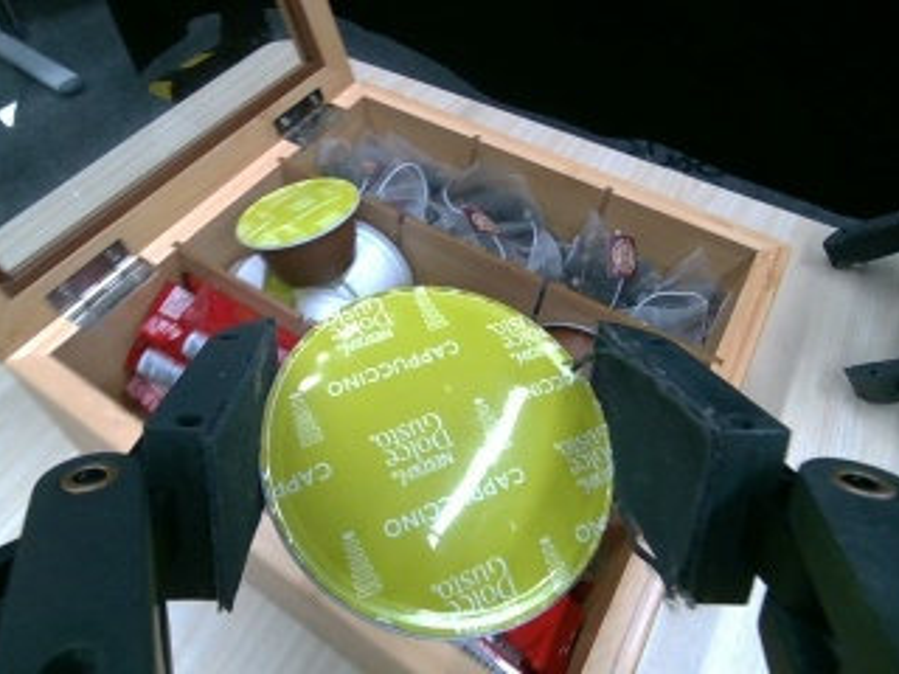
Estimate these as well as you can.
The width across the green Dolce Gusto cappuccino capsule works out to 4.9 cm.
The depth at the green Dolce Gusto cappuccino capsule is 8.5 cm.
In camera coordinates, the wooden tea box has a depth of 23.3 cm.
The segment joining the wooden tea box at (49, 287) and the green Dolce Gusto cappuccino capsule at (436, 453) has a length of 20.4 cm.
